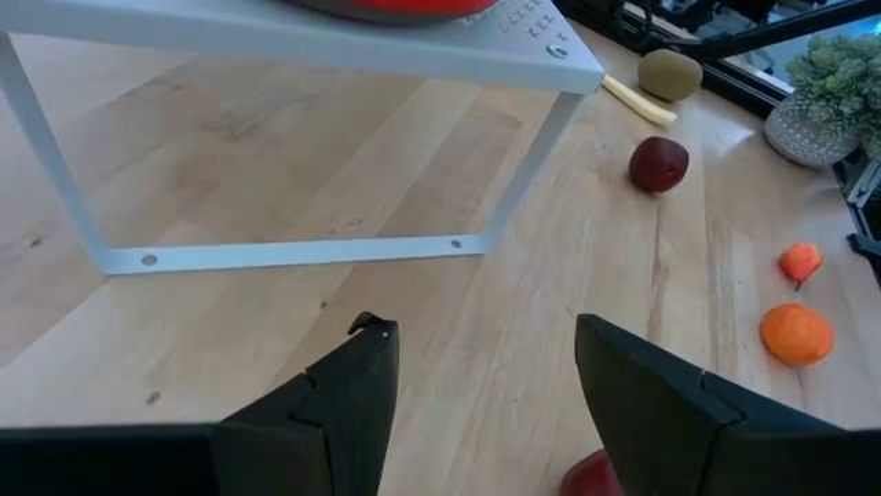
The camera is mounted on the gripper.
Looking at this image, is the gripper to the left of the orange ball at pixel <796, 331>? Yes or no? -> Yes.
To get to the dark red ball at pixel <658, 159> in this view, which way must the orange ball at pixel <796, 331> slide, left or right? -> Left.
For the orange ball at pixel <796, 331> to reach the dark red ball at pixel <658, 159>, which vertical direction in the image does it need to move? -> Up.
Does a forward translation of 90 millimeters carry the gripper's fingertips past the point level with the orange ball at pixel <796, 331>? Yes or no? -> No.
